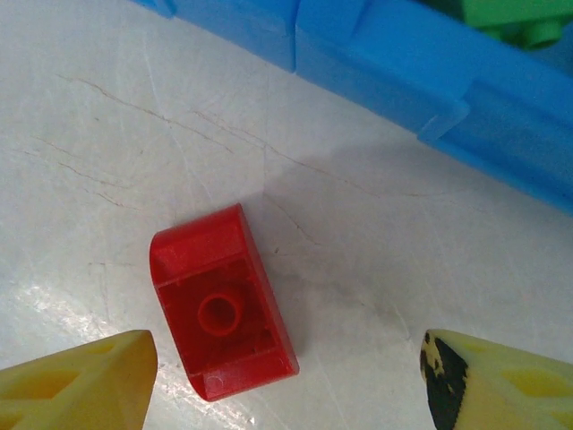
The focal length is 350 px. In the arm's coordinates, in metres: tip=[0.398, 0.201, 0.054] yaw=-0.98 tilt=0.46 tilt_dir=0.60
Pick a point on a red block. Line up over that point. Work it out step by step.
Red block: at (213, 291)
Spot straight below the gripper: (288, 321)
Error right in the picture: about -0.023 m
Error up in the picture: about 0.012 m
Picture right, in the arm's axes = (cos(yaw), sin(yaw)) = (cos(-0.98), sin(-0.98)) = (0.557, -0.830)
Picture up, in the arm's axes = (-sin(yaw), cos(yaw)) = (0.830, 0.557)
Move = error right * picture right + error up * picture up = -0.023 * (0.557, -0.830) + 0.012 * (0.830, 0.557) = (-0.003, 0.026) m
New position = tip + move = (0.398, 0.201) + (-0.003, 0.026) = (0.395, 0.227) m
Distance to move = sqrt((-0.003)^2 + 0.026^2) = 0.026 m
Lined up to begin with (within 0.02 m)? 0.026 >= 0.02, so no
